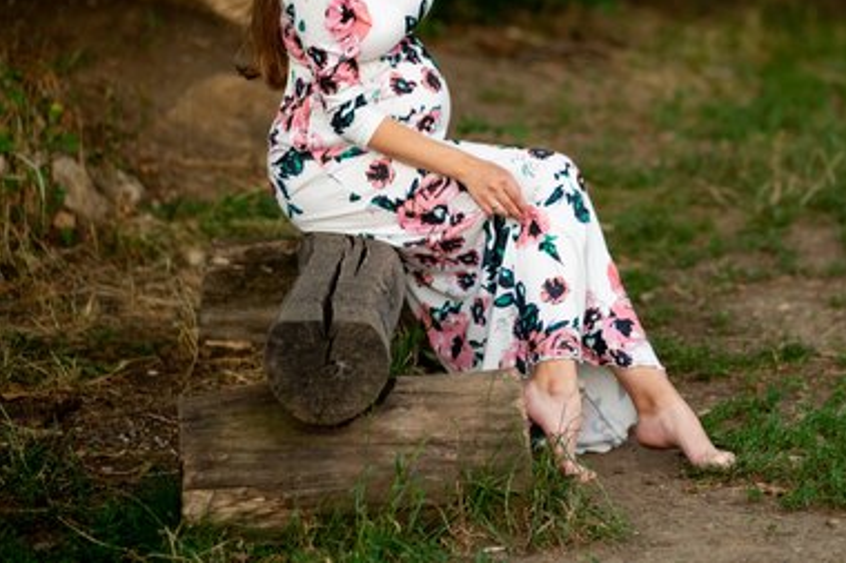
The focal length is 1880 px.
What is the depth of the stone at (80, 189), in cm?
690.2
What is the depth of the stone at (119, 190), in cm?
723.8
